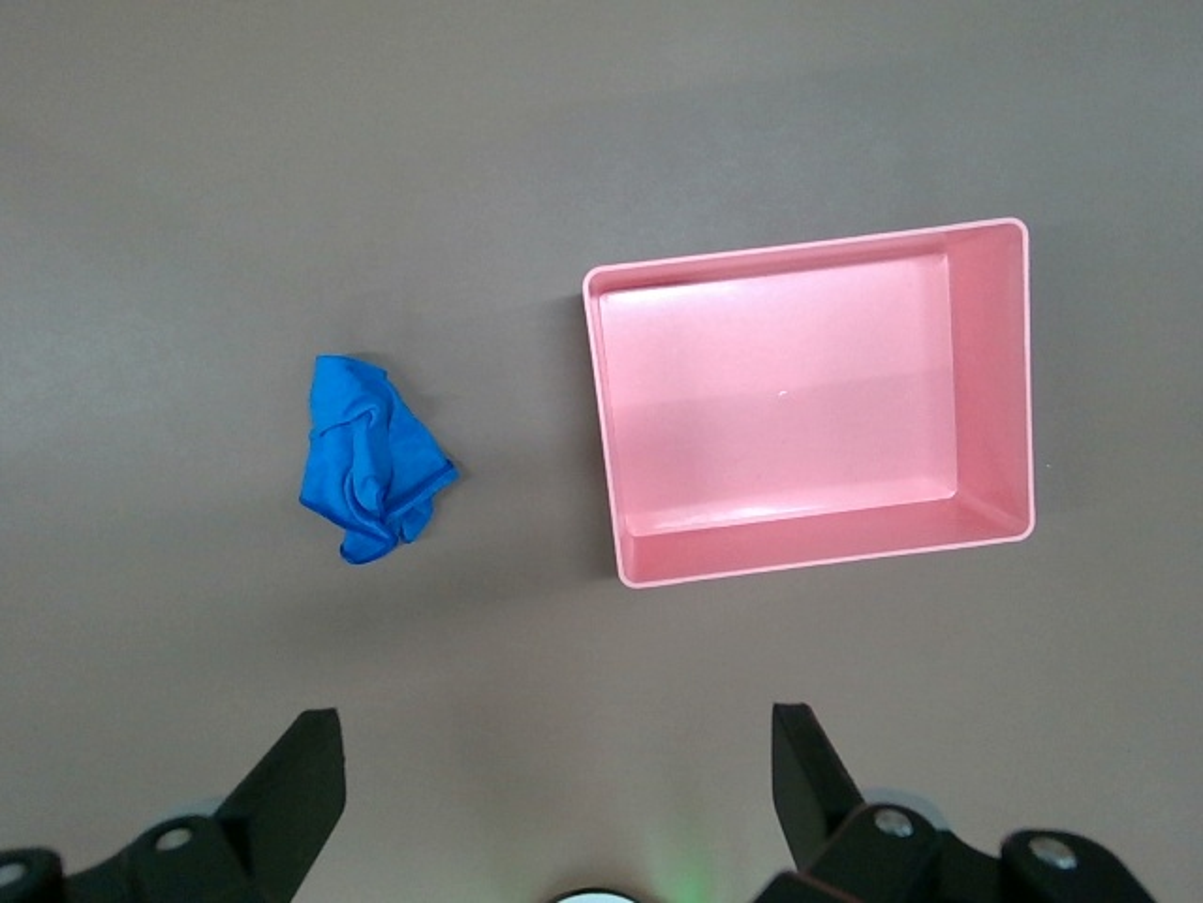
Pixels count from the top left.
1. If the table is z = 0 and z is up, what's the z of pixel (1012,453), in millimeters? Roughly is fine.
65 mm
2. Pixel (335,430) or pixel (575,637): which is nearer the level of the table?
pixel (575,637)
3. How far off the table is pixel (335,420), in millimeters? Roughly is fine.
45 mm
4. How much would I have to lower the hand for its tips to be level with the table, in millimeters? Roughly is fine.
469 mm
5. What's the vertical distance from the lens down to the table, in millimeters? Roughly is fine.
620 mm
